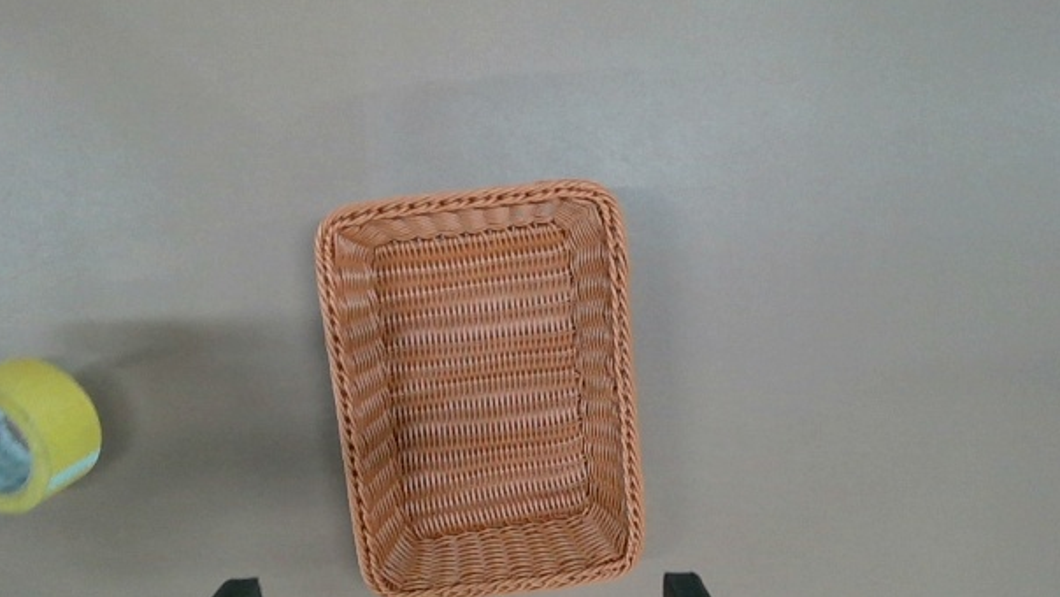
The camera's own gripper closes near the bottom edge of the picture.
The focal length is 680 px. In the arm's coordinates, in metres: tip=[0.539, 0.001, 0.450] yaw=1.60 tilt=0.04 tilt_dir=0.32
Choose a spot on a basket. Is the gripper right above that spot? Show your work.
Basket: at (476, 309)
Spot straight below the gripper: (487, 332)
Gap right in the picture ≈ -0.009 m
Gap up in the picture ≈ 0.019 m
Picture right, in the arm's axes = (cos(yaw), sin(yaw)) = (cos(1.60), sin(1.60)) = (-0.029, 1.000)
Picture up, in the arm's axes = (-sin(yaw), cos(yaw)) = (-1.000, -0.029)
Move = gap right × picture right + gap up × picture up = -0.009 × (-0.029, 1.000) + 0.019 × (-1.000, -0.029) = (-0.019, -0.010) m
New position = tip + move = (0.539, 0.001) + (-0.019, -0.010) = (0.520, -0.009) m
Distance to move = √((-0.019)² + (-0.010)²) = 0.021 m
Lined up (within 0.02 m)? 0.021 ≥ 0.02, so no
